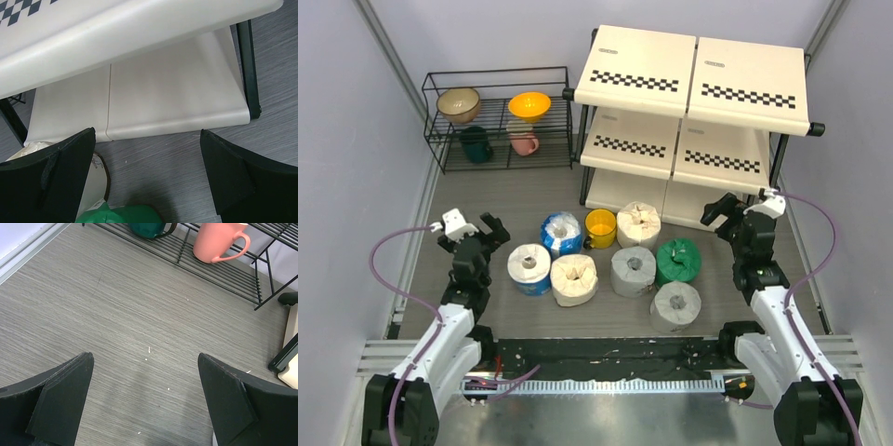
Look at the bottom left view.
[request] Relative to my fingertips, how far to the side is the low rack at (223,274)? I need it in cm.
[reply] right: 18.0 cm
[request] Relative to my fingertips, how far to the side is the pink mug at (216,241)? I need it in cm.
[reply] right: 14.1 cm
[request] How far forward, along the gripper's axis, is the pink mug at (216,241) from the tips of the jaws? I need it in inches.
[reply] 11.6 in
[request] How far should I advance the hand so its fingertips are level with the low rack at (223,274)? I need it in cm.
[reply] 30.0 cm
